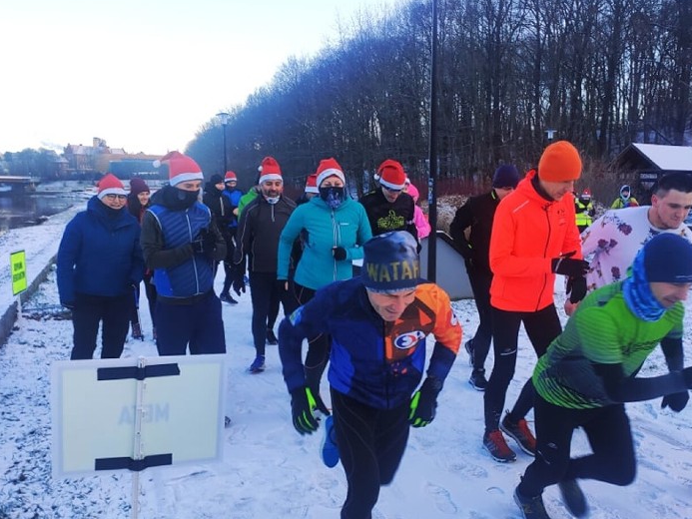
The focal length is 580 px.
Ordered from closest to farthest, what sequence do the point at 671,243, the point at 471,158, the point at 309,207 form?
the point at 671,243 → the point at 309,207 → the point at 471,158

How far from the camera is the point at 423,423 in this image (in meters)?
2.74

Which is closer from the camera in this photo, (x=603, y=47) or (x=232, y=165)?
(x=603, y=47)

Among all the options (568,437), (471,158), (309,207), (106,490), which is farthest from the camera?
(471,158)

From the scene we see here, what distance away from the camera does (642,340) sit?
2.71m

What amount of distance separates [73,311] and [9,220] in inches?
1903

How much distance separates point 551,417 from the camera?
295cm

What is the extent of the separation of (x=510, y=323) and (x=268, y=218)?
324 cm

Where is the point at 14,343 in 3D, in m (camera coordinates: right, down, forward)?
(-4.06, 1.04, 7.33)

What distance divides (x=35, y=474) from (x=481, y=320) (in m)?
3.82

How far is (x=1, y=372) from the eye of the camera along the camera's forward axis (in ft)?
20.2

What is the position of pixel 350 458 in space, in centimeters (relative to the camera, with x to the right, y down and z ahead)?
(2, 93, 268)

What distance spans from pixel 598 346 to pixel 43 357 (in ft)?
20.6

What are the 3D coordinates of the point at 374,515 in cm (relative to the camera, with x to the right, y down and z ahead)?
(17, 153, 343)

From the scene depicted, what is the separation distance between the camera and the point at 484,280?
5307mm

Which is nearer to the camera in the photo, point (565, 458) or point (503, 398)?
point (565, 458)

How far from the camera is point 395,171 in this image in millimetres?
6072

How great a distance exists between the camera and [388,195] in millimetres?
6134

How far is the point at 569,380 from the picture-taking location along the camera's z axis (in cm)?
268

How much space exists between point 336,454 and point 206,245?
83.9 inches

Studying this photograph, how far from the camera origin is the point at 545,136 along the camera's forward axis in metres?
36.5

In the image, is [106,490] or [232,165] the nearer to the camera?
[106,490]

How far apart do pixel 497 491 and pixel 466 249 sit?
7.72ft
